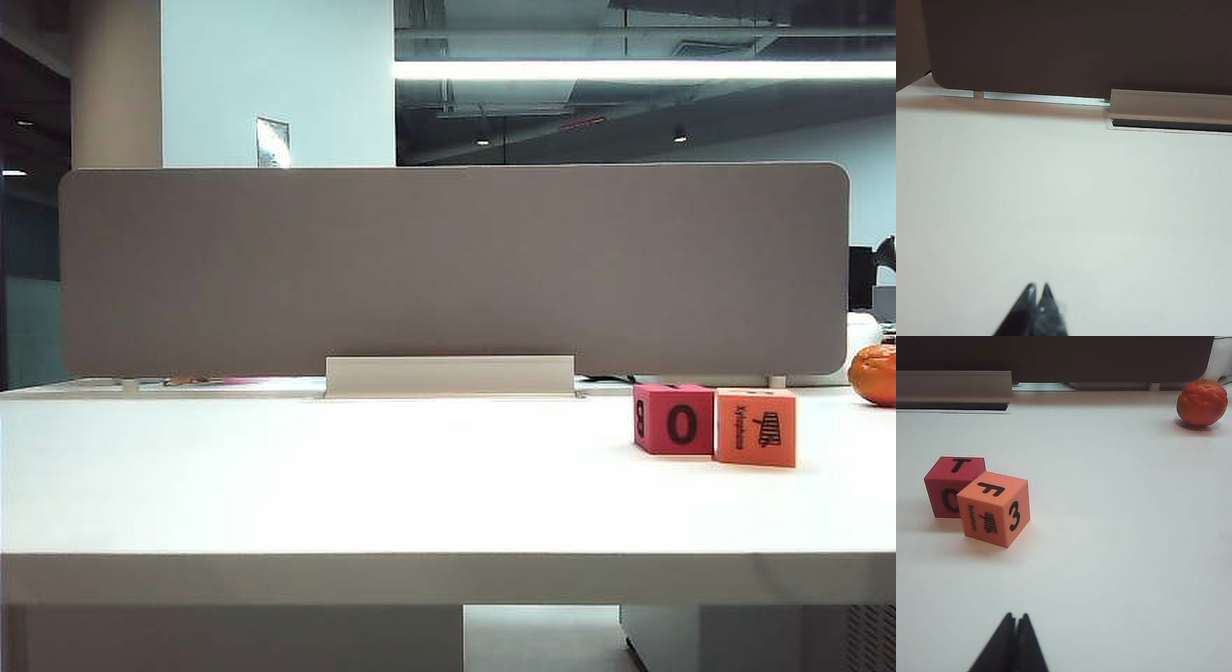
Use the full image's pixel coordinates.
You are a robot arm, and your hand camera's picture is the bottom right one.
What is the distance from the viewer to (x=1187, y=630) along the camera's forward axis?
0.789 feet

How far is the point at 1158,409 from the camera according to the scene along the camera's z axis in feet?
2.090

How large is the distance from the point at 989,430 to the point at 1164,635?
1.417ft

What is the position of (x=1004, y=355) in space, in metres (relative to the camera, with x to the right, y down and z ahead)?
(-0.129, -0.320, 0.681)

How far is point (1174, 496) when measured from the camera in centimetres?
38.5

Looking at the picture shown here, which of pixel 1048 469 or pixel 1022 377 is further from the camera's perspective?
pixel 1022 377

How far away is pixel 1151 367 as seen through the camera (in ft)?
2.297

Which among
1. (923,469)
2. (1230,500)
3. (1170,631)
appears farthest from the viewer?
(923,469)

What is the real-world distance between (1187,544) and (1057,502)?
144mm

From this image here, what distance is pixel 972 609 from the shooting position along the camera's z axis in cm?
25.1

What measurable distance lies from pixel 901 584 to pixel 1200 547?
0.276 m

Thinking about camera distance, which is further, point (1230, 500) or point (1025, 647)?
point (1230, 500)

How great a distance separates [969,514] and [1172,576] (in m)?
0.193

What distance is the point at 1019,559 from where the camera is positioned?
297 mm

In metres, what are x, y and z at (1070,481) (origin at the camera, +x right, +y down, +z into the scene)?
(0.009, -0.029, 0.412)

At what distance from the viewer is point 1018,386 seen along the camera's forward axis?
77.3cm

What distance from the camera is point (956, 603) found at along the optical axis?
0.838ft
